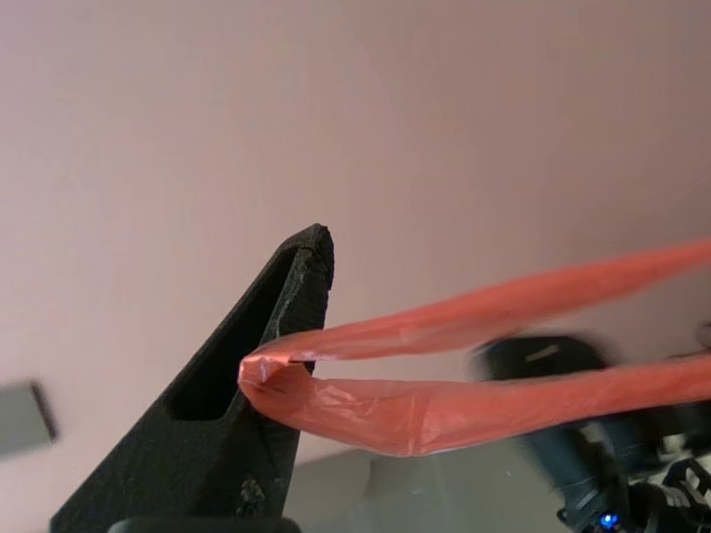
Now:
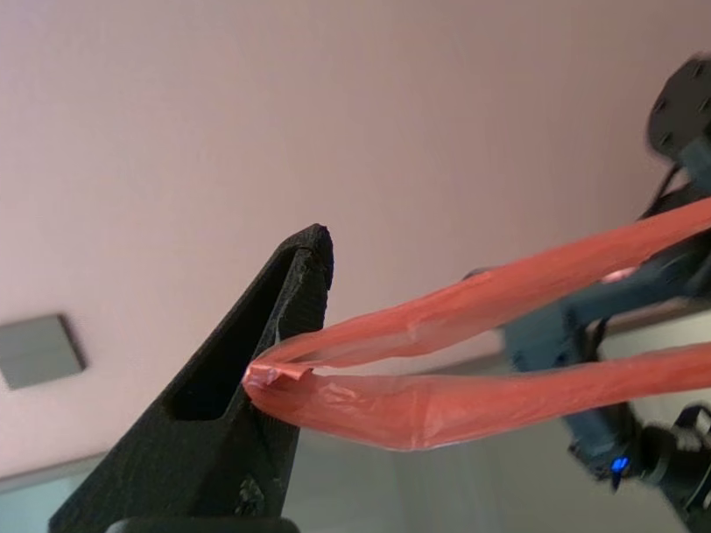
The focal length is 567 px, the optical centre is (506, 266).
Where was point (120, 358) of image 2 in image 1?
[93, 427]
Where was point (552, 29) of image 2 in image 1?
[529, 95]
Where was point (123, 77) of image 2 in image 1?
[110, 146]
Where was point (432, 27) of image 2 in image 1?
[413, 95]
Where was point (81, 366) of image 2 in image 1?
[52, 435]
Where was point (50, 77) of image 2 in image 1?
[37, 147]
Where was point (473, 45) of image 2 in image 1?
[453, 112]
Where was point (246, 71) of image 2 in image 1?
[232, 138]
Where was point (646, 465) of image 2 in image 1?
[638, 523]
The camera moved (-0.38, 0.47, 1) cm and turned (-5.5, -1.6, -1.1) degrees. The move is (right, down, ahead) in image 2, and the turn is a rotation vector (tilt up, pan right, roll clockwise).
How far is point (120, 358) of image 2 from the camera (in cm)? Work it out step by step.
In image 1: (93, 427)
Lens distortion: small
With the camera's turn undone = (93, 427) rotated by (5.5, 1.6, 1.1) degrees = (123, 360)
Parallax in x = 123 − 120 = 3 px, too small to triangulate
Depth by eye ≈ 78.1 cm
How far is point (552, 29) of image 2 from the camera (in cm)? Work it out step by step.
In image 1: (529, 95)
Lens distortion: small
With the camera's turn undone = (529, 95) rotated by (5.5, 1.6, 1.1) degrees = (550, 34)
Parallax in y = 34 − 29 = 5 px, too small to triangulate
Depth by eye ≈ 77.0 cm
